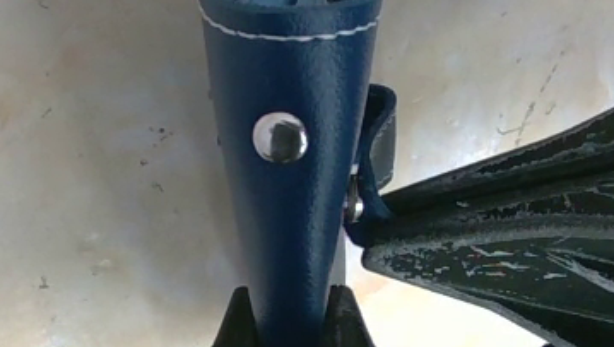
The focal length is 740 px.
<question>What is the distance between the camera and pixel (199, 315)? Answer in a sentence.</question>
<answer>The distance from the camera to pixel (199, 315) is 0.176 meters.</answer>
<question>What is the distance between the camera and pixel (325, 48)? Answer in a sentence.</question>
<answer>The distance from the camera to pixel (325, 48) is 0.085 meters.</answer>
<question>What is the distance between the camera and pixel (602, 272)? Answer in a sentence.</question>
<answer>The distance from the camera to pixel (602, 272) is 0.130 meters.</answer>
